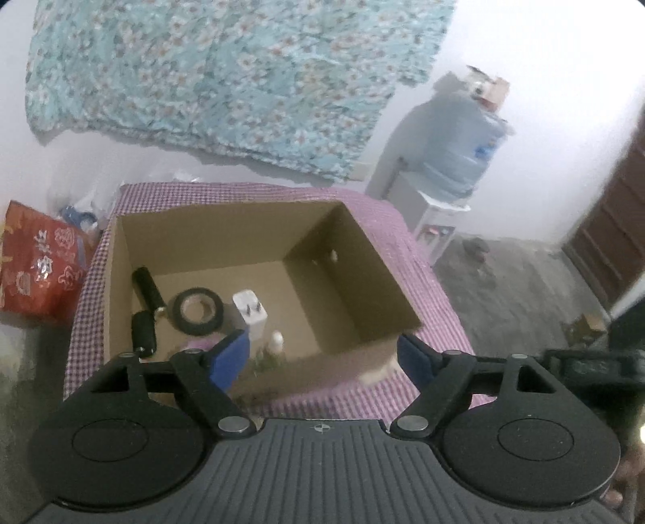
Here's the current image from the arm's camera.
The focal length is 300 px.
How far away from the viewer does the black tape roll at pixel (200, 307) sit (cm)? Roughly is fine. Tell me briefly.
Roughly 35 centimetres from the viewpoint.
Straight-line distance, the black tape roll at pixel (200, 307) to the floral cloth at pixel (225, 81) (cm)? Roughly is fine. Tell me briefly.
73 centimetres
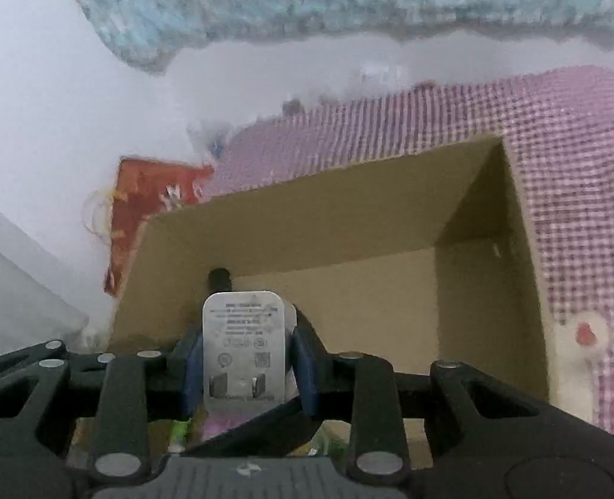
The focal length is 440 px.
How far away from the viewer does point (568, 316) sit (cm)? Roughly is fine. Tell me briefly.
Roughly 29 centimetres from the viewpoint.
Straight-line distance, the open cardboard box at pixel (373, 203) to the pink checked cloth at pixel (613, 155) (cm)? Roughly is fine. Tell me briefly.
23 centimetres
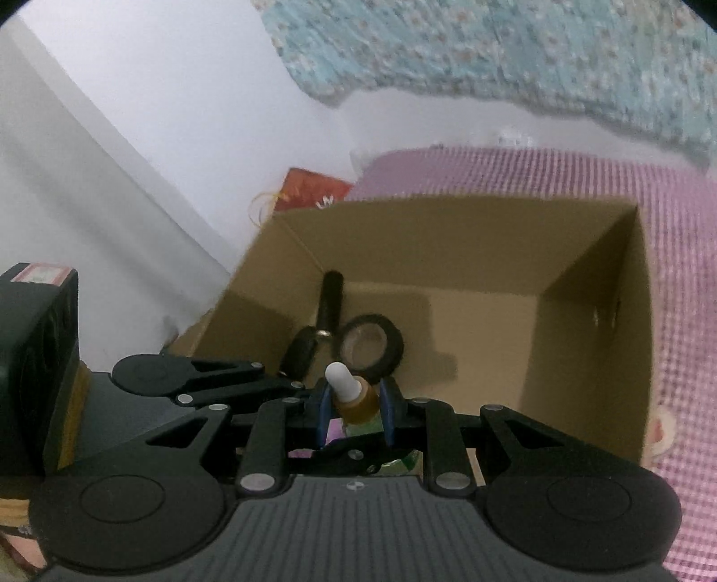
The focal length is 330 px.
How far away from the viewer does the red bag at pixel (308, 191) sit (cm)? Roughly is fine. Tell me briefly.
Roughly 85 centimetres from the viewpoint.
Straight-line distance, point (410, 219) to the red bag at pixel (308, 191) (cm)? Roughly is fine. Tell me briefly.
68 centimetres
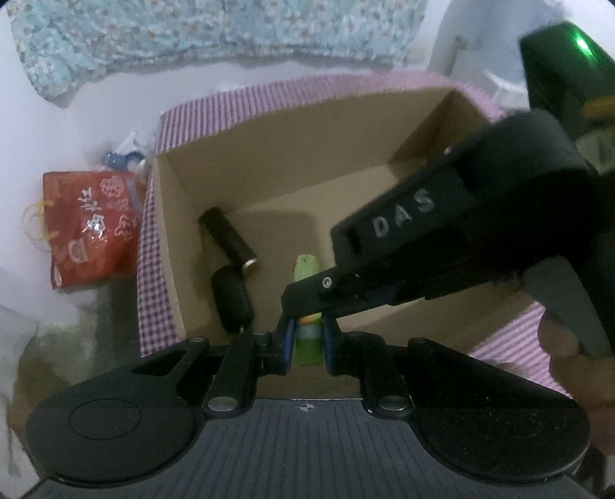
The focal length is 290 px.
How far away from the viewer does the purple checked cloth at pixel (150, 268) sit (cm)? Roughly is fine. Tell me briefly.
Roughly 27 centimetres from the viewpoint.
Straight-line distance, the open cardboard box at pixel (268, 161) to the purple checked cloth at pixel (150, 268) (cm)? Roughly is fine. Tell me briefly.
17 centimetres
